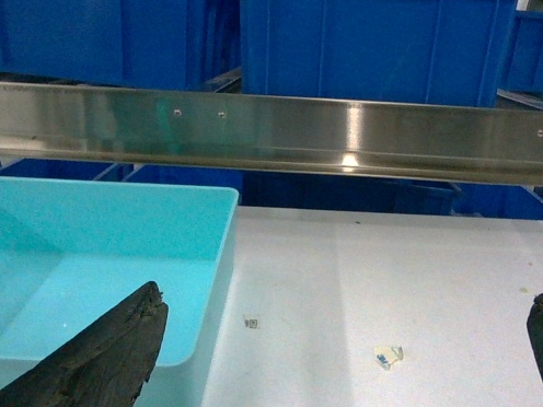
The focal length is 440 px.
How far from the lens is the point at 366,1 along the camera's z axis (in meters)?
0.503

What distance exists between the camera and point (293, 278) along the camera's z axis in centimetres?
52.1

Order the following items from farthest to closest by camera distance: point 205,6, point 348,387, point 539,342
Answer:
point 205,6 → point 348,387 → point 539,342

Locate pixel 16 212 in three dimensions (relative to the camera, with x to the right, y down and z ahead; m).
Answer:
(-0.290, 0.010, 0.527)

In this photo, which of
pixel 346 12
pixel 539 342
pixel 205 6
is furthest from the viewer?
pixel 205 6

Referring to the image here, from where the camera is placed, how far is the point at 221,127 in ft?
1.868

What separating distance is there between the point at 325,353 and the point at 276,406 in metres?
0.074

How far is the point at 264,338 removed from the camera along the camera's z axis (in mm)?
441

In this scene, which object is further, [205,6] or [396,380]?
[205,6]

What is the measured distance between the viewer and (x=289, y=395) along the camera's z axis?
15.15 inches

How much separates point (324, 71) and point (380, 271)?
258mm

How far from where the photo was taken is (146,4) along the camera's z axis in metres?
0.657

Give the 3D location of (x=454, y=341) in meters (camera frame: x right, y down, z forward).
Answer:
(0.186, 0.141, 0.435)

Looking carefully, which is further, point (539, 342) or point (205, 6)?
point (205, 6)

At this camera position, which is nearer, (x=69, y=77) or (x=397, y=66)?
(x=397, y=66)

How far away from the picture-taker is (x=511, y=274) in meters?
0.534

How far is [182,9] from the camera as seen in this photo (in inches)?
25.80

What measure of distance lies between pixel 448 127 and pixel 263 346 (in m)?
0.350

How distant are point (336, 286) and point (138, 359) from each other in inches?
17.09

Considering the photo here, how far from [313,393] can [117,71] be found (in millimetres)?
566

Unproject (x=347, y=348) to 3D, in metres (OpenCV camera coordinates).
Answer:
(0.075, 0.143, 0.429)

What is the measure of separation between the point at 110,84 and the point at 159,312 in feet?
2.272

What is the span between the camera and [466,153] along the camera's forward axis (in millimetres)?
560
